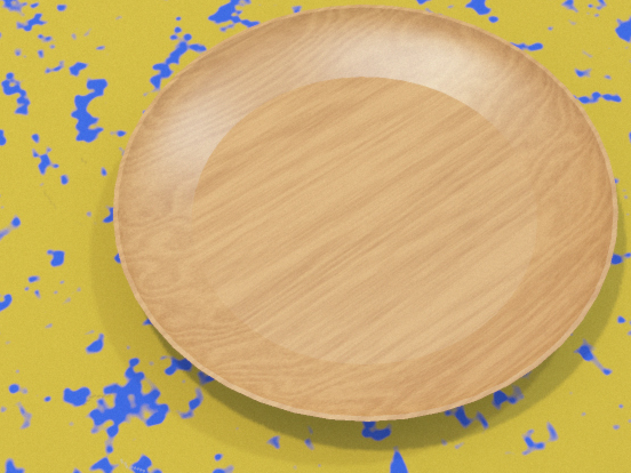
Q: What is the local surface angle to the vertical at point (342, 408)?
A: 52°
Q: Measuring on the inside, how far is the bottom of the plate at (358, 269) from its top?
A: 0.4 in
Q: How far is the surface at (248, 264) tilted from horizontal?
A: 0°
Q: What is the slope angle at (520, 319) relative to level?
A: 23°
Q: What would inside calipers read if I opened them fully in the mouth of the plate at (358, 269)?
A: 5.7 in
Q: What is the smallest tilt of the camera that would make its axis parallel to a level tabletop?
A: 57°
